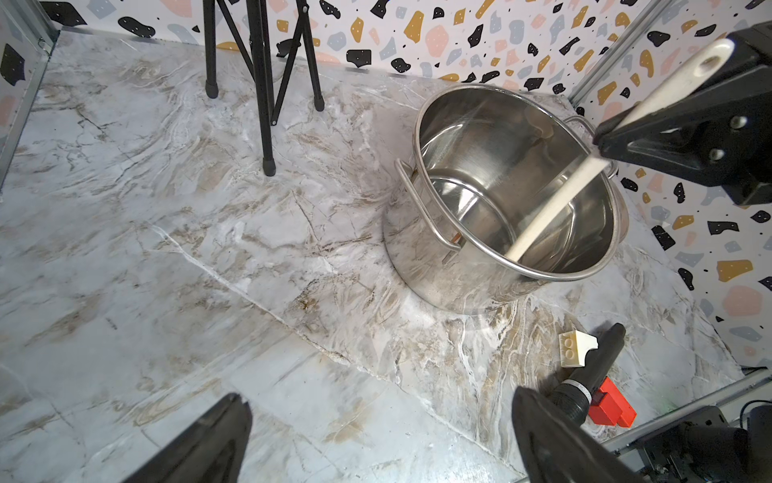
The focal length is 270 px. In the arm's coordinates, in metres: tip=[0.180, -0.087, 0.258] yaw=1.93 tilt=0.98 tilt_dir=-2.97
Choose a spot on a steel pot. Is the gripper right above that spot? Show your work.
Steel pot: pixel (497, 153)
Spot straight below the gripper: (321, 403)
Error right in the image ≈ 0.240 m
Error up in the image ≈ 0.337 m
Image right, in the arm's axes = (cos(yaw), sin(yaw)) = (cos(1.93), sin(1.93)) = (-0.352, 0.936)
Image up, in the arm's axes = (-sin(yaw), cos(yaw)) = (-0.936, -0.352)
Move = error right × image right + error up × image up = 0.240 × (-0.352, 0.936) + 0.337 × (-0.936, -0.352) = (-0.400, 0.106) m
Target = tip + move = (0.180, -0.087) + (-0.400, 0.106) = (-0.220, 0.019) m
Length of the move = √((-0.400)² + 0.106²) = 0.414 m
Lined up (within 0.02 m)? 0.414 ≥ 0.02, so no
